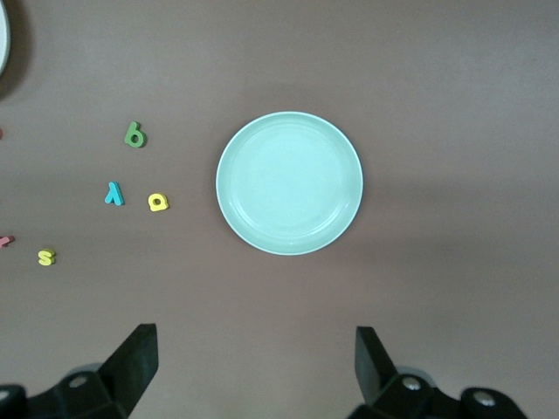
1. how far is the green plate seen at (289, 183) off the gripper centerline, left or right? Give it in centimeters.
Right 2.5 cm.
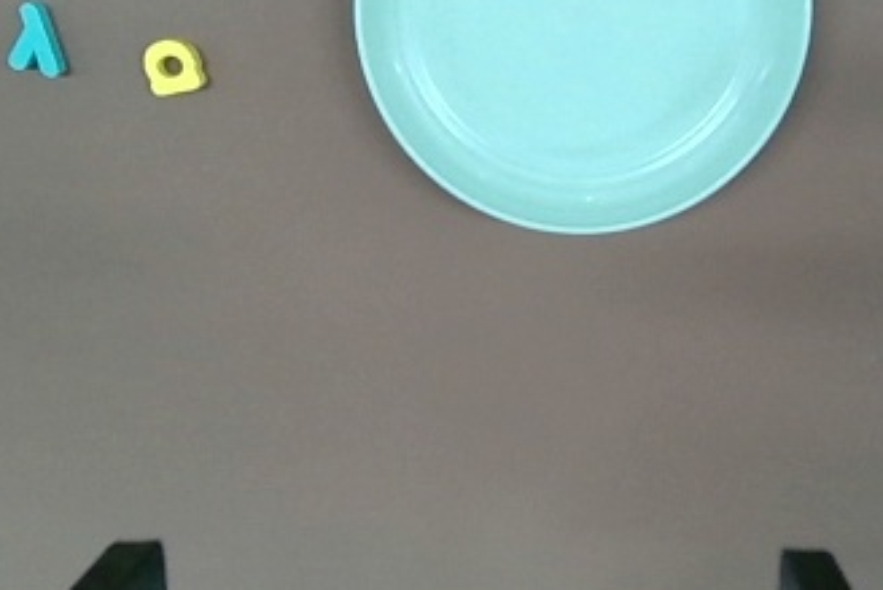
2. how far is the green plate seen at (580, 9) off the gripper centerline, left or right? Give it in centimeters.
Right 2.7 cm.
